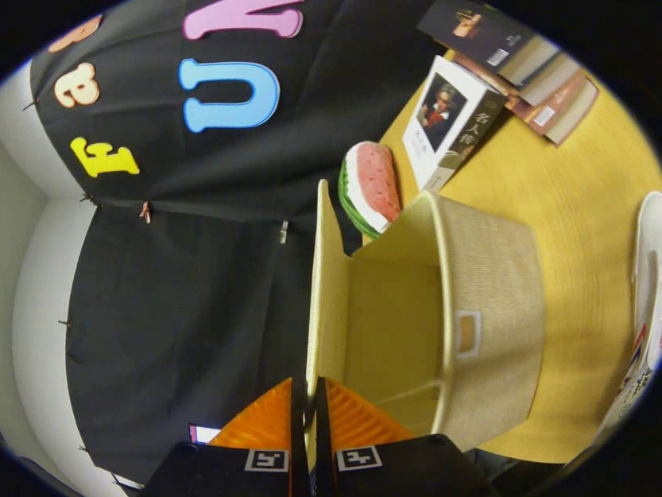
Q1. Is the spot at pixel column 160, row 200 or is the storage box at pixel column 490, row 326 the farther one from the camera?
A1. spot at pixel column 160, row 200

Q2. How far is the spot at pixel column 160, row 200 from the storage box at pixel column 490, row 326 (meters)?
A2. 1.375

Q3. what is distance of the spot at pixel column 226, row 285 to the camera
[meters]
A3. 1.078

Q4. the depth at the spot at pixel column 469, row 295 (meters)?
A4. 0.161

Q5. Is the spot at pixel column 184, row 347 nearer to the camera than the spot at pixel column 183, row 203, or the other way round?
A5. spot at pixel column 184, row 347

Q6. From the camera's point of view, is the spot at pixel column 240, row 188 or the spot at pixel column 408, row 165 farther away?
A6. spot at pixel column 240, row 188

Q7. how far the spot at pixel column 469, row 295 from the spot at pixel column 240, row 188
[meters]
A7. 1.044

